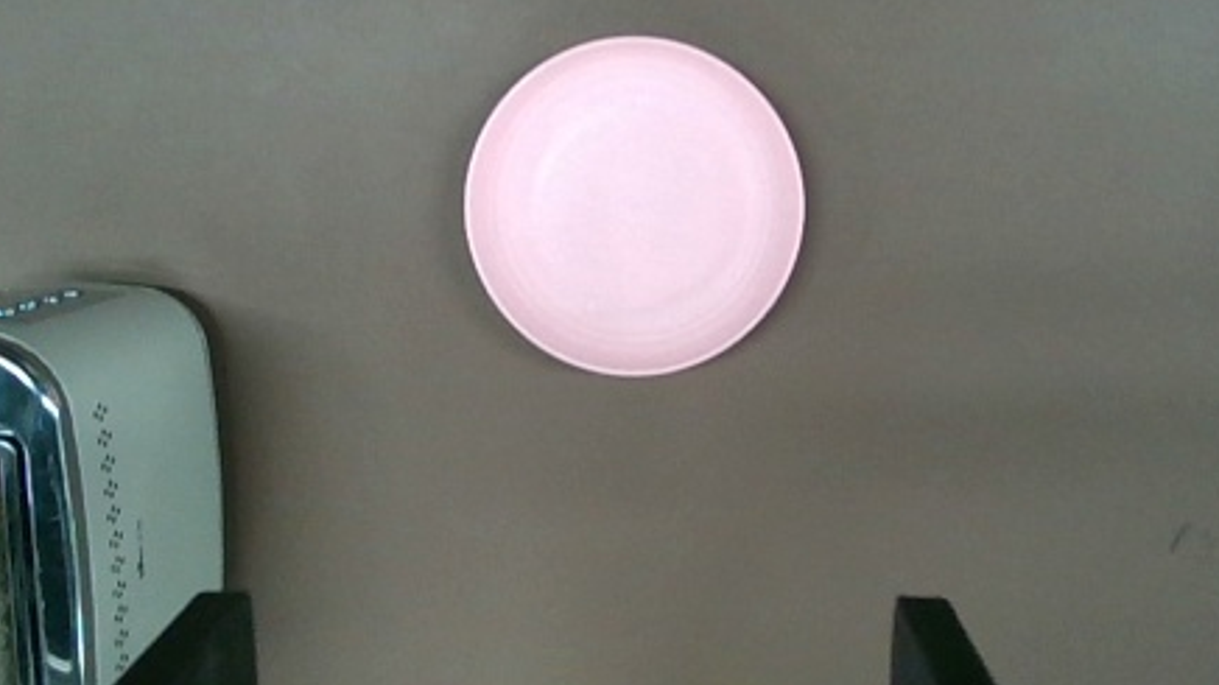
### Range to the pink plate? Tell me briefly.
Looks like 65.5 cm.

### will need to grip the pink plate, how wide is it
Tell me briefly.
Approximately 20.1 cm.

